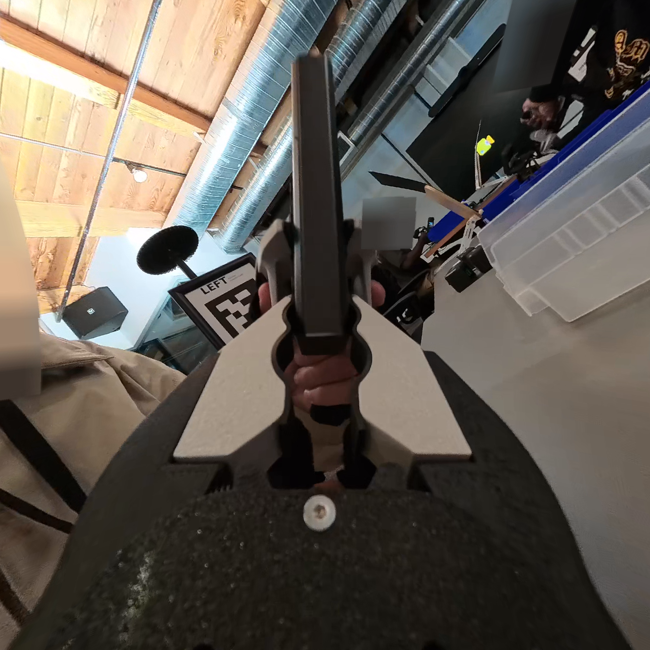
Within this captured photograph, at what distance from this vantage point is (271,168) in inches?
132.23

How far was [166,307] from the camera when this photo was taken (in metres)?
3.813

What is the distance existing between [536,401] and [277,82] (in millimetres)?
3276

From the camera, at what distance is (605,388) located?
171mm

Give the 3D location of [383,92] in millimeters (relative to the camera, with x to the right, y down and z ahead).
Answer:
(820, -3241, 3809)

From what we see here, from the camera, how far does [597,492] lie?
0.130 m

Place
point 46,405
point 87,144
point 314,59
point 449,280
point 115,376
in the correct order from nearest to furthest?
point 314,59 → point 46,405 → point 115,376 → point 449,280 → point 87,144

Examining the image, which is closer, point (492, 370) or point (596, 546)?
point (596, 546)

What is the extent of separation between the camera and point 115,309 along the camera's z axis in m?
3.330

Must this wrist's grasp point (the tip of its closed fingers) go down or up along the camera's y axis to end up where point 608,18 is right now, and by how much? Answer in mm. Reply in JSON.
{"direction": "up", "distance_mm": 885}

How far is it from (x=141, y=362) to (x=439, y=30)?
16.908ft

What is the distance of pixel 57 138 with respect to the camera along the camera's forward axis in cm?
220.5

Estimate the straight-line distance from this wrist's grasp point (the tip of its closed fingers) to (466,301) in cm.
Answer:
50.8

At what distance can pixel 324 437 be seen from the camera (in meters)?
0.341

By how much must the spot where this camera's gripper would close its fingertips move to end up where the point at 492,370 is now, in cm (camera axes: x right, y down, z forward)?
(17.5, 6.2, 13.2)

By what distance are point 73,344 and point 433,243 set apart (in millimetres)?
2034

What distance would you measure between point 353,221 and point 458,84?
400.3cm

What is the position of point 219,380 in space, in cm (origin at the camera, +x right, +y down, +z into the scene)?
(-3.2, 1.7, 8.3)

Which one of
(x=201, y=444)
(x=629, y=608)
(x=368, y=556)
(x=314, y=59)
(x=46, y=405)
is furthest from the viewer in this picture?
(x=46, y=405)

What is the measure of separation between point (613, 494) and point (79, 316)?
171.64 inches

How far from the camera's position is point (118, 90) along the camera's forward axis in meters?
2.023

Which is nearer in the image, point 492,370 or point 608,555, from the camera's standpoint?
point 608,555

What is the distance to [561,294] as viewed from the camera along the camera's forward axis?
0.241m

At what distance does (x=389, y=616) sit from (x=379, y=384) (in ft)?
0.163

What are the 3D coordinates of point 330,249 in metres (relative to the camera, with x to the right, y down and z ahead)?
(0.003, -0.033, 0.120)

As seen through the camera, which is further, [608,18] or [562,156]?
[608,18]

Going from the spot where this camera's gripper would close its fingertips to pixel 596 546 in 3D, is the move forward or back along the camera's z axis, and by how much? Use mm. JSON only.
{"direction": "back", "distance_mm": 38}
